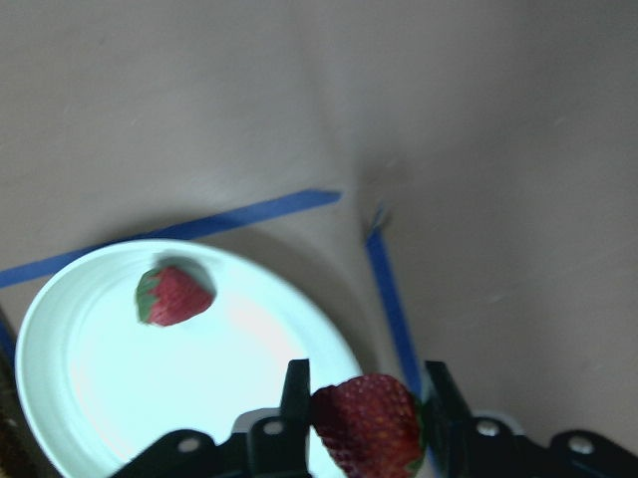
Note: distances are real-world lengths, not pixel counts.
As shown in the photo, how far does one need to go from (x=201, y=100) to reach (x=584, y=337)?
0.222m

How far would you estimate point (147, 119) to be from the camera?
22.8cm

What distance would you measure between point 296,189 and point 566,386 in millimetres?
173

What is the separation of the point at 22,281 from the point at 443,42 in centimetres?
25.7

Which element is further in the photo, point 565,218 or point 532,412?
point 532,412

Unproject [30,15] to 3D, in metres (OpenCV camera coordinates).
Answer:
(-0.141, -0.109, 0.221)

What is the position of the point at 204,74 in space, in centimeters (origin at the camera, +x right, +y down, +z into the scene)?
(-5.5, -7.9, 21.9)

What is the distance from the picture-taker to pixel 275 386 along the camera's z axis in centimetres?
25.8

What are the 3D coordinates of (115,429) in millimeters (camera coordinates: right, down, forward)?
(-125, 114, 279)

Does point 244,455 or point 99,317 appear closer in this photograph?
point 244,455

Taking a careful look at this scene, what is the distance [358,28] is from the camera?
0.205 m

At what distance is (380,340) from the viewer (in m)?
0.245

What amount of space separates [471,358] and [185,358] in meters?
0.156

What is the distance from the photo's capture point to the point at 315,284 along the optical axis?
24.1 centimetres

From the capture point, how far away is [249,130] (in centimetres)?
22.3

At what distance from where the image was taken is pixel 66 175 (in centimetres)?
24.2

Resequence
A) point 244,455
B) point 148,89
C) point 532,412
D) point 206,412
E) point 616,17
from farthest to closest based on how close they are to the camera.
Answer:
point 206,412 > point 532,412 > point 148,89 > point 616,17 > point 244,455

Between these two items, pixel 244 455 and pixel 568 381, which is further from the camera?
pixel 568 381

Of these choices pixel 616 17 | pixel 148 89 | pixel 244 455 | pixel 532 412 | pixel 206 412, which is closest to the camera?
pixel 244 455

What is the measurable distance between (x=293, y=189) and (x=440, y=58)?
0.090 m

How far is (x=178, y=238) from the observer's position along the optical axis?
0.244 meters

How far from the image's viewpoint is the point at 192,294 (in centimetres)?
23.3

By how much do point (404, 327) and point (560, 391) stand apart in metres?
0.088
